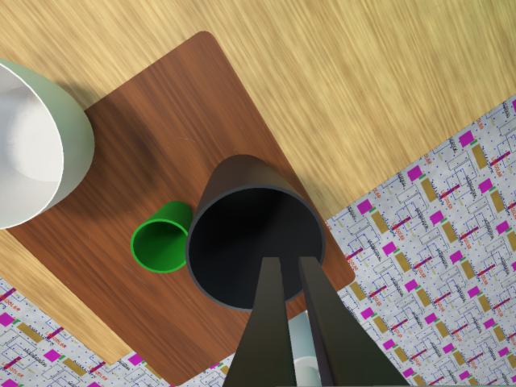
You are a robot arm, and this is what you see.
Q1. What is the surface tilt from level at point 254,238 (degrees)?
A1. about 88 degrees

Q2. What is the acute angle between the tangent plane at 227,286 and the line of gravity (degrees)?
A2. about 1 degree

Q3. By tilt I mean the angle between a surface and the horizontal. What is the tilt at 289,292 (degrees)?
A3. about 89 degrees

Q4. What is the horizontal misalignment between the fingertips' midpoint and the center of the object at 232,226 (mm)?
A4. about 62 mm

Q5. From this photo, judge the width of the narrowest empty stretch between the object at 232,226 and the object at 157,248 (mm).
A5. about 20 mm

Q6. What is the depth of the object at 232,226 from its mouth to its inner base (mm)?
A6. about 201 mm

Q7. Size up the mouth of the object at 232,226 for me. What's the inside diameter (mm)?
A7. about 110 mm

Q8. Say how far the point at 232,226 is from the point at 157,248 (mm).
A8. about 106 mm

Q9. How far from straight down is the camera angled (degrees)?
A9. about 17 degrees

